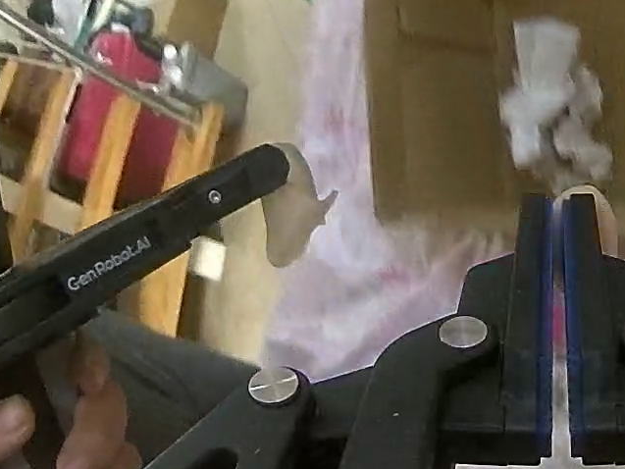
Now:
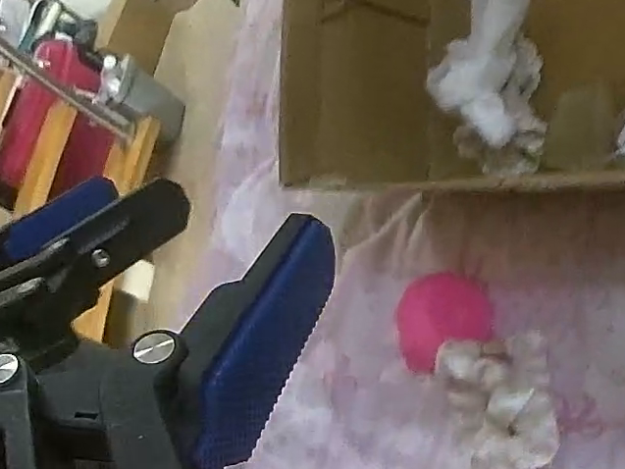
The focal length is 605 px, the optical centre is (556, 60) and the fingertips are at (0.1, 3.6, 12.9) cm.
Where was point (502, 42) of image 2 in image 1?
[561, 76]
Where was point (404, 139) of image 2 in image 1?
[481, 164]
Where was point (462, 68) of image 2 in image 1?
[529, 97]
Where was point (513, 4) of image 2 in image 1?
[566, 46]
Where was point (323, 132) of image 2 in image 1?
[409, 170]
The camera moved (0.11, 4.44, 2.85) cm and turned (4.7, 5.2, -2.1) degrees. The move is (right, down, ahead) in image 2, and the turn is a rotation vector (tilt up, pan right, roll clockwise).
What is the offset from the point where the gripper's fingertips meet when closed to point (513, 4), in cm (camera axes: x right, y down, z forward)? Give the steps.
In image 1: (566, 46)
Lens distortion: small
Corrected for the turn = (566, 46) rotated by (-4.7, -5.2, 2.1) degrees = (511, 95)
Disparity in y = 95 - 4 = 91 px
Pixels from centre = 95 - 60 = 35 px
Depth = (focal length * move down - pixels from centre * move ahead) / disparity = (605 * 4.44 - 35 * 2.85) / 91 = (2686.2 - 99.75) / 91 = 2586.45 / 91 = 28.4 cm
Right of the camera = (x - centre x) * depth / focal length = (513 - 556) * 28.4 / 605 = -2.0 cm
Down from the camera = (y - centre y) * depth / focal length = (4 - 60) * 28.4 / 605 = -2.6 cm
Offset = (right, down, depth) - fingertips = (-2.0, -2.6, 28.4) - (0.1, 3.6, 12.9) = (-2.1, -6.2, 15.5) cm
If I closed now, would that point be between the fingertips? no
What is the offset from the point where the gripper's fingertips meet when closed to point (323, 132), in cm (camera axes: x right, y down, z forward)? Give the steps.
In image 1: (409, 170)
Lens distortion: noticeable, but triangulation still works here
Corrected for the turn = (409, 170) rotated by (-4.7, -5.2, 2.1) degrees = (341, 219)
Disparity in y = 219 - 132 = 87 px
Pixels from centre = 219 - 60 = 159 px
Depth = (focal length * move down - pixels from centre * move ahead) / disparity = (605 * 4.44 - 159 * 2.85) / 87 = (2686.2 - 453.15) / 87 = 2233.05 / 87 = 25.7 cm
Right of the camera ≈ -10.5 cm
Down from the camera ≈ 3.3 cm
Offset = (right, down, depth) - fingertips = (-10.5, 3.3, 25.7) - (0.1, 3.6, 12.9) = (-10.6, -0.3, 12.8) cm
If I closed now, would that point be between the fingertips? no
